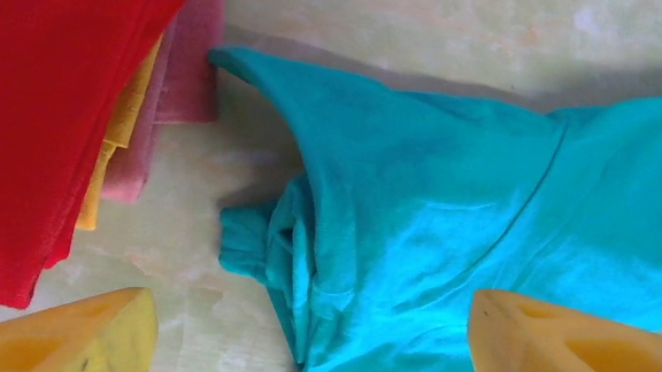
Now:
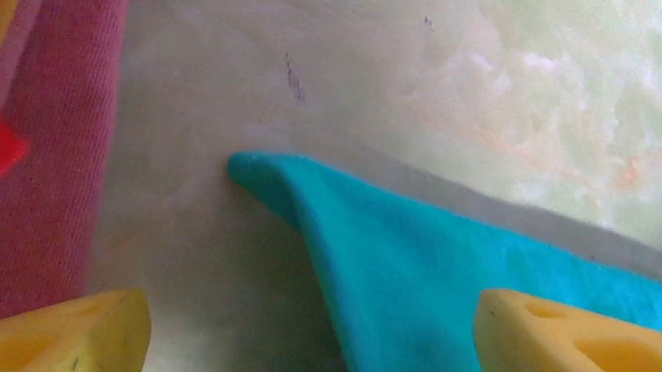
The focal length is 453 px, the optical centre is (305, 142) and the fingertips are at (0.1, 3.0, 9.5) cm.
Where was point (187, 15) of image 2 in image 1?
out of view
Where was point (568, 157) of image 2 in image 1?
[482, 25]
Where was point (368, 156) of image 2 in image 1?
[352, 26]
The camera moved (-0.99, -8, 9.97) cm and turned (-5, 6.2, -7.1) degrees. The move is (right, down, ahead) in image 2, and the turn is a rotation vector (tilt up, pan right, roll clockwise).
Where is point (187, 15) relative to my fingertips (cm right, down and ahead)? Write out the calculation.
Same point in image 1: out of view, so can't triangulate
Depth by eye ≈ 10.5 cm
Right of the camera = (x − centre x) × depth ÷ focal length = (187 − 305) × 10.5 ÷ 453 = -2.7 cm
Down from the camera = (y − centre y) × depth ÷ focal length = (15 − 142) × 10.5 ÷ 453 = -2.9 cm
From the fingertips = (right, down, depth) − fingertips = (-2.7, -2.9, 10.5) − (0.1, 3.0, 9.5) = (-2.8, -5.9, 1.0) cm
If I closed now, would that point be between the fingertips? no
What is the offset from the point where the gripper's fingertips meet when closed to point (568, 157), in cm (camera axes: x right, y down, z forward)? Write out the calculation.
Same point in image 1: (482, 25)
Lens distortion: small
Without the rotation = (482, 25) rotated by (5, -6.2, 7.1) degrees = (446, 7)
Disparity in y = 7 − 157 = -150 px
Pixels from centre = 7 − 142 = -135 px
Depth = (focal length × move down − pixels from centre × move ahead) ÷ disparity = (453 × (-8) − (-135) × 9.97) ÷ (-150) = (-3624 − (-1345.95)) ÷ (-150) = -2278.05 ÷ (-150) = 15.2 cm
Right of the camera = (x − centre x) × depth ÷ focal length = (568 − 305) × 15.2 ÷ 453 = 8.8 cm
Down from the camera = (y − centre y) × depth ÷ focal length = (157 − 142) × 15.2 ÷ 453 = 0.5 cm
From the fingertips = (right, down, depth) − fingertips = (8.8, 0.5, 15.2) − (0.1, 3.0, 9.5) = (8.7, -2.5, 5.7) cm
If I closed now, would that point be between the fingertips? no
